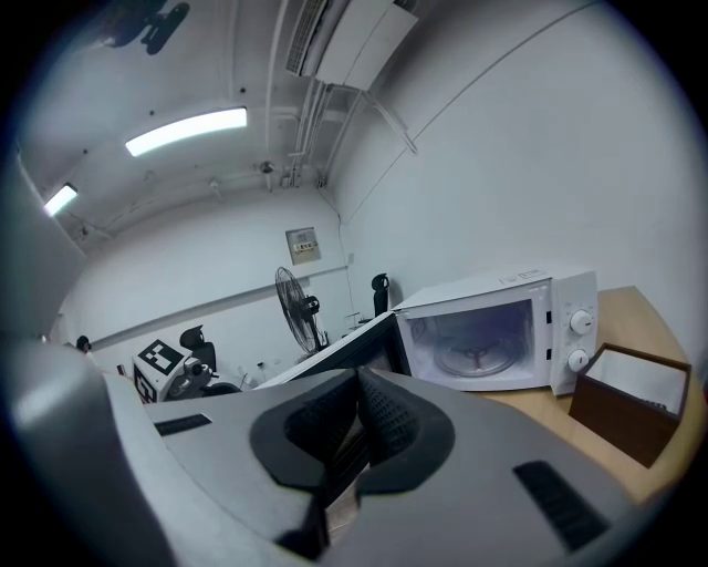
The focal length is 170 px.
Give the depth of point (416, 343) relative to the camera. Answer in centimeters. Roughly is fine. About 53 centimeters.
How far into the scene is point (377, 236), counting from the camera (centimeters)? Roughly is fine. About 207 centimeters.
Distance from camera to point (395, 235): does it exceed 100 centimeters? Yes.
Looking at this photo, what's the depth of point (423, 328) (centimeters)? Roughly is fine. About 59 centimeters.
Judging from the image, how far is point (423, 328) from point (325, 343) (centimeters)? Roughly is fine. About 225 centimeters.
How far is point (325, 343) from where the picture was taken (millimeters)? About 2569 millimeters.
